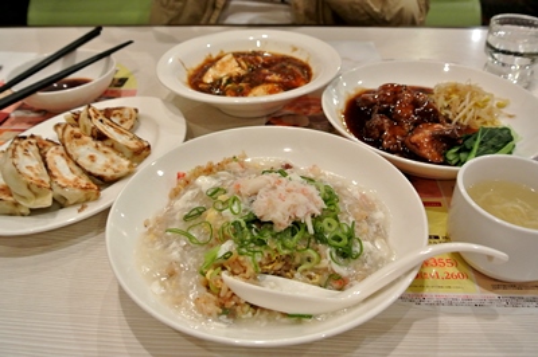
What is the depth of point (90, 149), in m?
0.317
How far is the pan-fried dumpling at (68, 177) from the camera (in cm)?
30.9
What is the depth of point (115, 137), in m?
0.334
